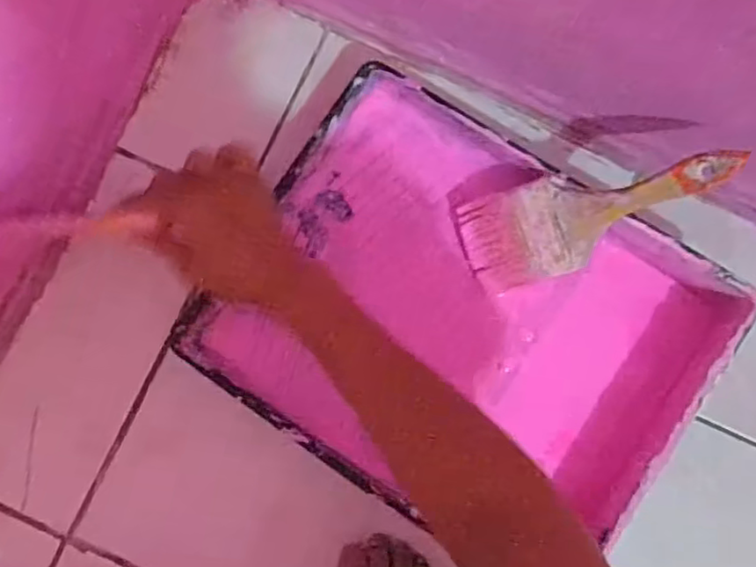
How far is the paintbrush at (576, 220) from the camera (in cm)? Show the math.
Edge pixels: (462, 249), (749, 153)
True size across the line of sight ≈ 22.2 cm
Size in pixels = √((749 - 462)² + (249 - 153)²) = 303 px
Focal length ≈ 660 px
Depth = focal length · true size / size in pixels = 660 · 22.2 / 303 = 48.4 cm
